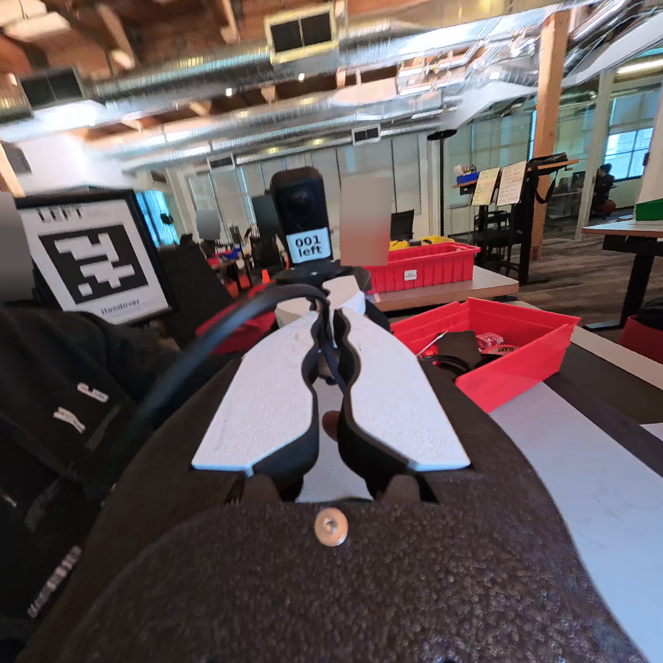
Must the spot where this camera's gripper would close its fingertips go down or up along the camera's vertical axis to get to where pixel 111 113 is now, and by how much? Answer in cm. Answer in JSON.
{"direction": "up", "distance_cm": 263.4}

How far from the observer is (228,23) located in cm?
296.3

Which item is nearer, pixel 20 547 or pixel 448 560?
pixel 448 560

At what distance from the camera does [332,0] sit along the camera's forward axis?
3.032 metres

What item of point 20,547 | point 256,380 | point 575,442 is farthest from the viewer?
point 575,442

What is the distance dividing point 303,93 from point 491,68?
2960mm

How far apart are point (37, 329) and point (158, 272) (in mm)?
436

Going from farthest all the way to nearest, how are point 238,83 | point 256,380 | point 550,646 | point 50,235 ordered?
point 238,83 > point 50,235 > point 256,380 > point 550,646

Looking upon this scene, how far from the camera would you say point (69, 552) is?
258 millimetres

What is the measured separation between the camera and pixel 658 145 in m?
3.433

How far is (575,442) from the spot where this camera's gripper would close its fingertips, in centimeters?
40.9

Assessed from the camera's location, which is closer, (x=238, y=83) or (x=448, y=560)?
(x=448, y=560)

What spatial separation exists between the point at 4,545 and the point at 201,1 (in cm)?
471.3

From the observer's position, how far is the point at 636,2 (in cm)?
264.1

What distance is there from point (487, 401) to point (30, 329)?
602 mm

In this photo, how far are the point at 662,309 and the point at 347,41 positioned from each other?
11.623 feet

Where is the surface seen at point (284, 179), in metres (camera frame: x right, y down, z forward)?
(-0.038, -0.124, 0.227)

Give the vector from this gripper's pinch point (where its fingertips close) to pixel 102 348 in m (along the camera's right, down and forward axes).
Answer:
(-0.313, 0.033, 0.237)

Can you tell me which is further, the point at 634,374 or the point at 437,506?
the point at 634,374

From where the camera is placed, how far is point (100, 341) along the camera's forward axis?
383mm

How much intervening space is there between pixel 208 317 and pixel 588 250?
544.0cm

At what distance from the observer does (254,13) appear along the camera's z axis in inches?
127.16

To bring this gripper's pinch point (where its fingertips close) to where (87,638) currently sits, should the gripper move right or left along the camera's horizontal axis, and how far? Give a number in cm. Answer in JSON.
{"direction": "left", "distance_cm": 3.3}

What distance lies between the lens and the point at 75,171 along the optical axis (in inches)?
177.69

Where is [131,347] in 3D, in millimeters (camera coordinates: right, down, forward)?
(-292, 23, 406)

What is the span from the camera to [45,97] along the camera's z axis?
2924 millimetres

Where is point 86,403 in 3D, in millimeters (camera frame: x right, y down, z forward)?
(-295, 86, 334)
